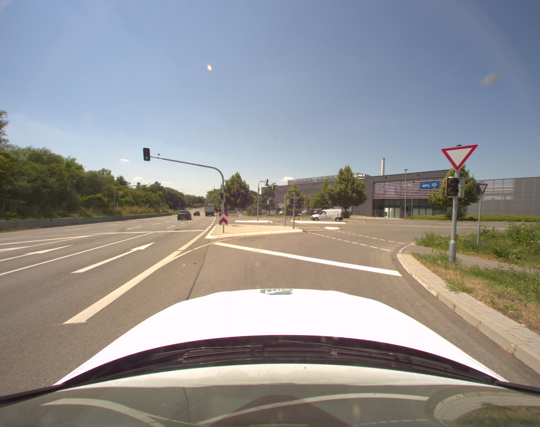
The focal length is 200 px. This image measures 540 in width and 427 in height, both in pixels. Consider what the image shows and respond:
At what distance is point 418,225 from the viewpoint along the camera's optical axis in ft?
82.7

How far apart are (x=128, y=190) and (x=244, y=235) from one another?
47.3 m

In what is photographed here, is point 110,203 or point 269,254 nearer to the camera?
point 269,254

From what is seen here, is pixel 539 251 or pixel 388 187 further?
pixel 388 187

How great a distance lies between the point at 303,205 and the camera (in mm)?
43951

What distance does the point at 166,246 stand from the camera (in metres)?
8.73

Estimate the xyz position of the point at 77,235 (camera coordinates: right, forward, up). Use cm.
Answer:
(-1292, 1328, -152)

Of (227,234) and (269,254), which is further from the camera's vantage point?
(227,234)

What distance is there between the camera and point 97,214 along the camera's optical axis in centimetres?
3104

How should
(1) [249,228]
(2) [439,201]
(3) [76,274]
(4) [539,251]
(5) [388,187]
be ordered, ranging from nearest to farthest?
1. (3) [76,274]
2. (4) [539,251]
3. (1) [249,228]
4. (2) [439,201]
5. (5) [388,187]

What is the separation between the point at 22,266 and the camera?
19.5ft

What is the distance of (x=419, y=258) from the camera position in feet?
21.0

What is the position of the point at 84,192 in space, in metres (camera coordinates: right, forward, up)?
(-29.44, 31.38, 3.08)

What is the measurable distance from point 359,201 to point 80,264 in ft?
125

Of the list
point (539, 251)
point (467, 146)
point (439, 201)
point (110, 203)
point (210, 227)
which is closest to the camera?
point (467, 146)

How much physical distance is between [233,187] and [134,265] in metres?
46.8

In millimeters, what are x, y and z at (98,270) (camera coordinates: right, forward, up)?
(-4607, 5296, -1507)

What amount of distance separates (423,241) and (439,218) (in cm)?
2985

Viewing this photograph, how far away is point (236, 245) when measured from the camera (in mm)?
9155

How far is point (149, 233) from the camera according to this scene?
45.6 ft

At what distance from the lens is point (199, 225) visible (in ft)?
67.9

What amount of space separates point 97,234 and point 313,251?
15.2 metres

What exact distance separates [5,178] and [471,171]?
55.6 meters
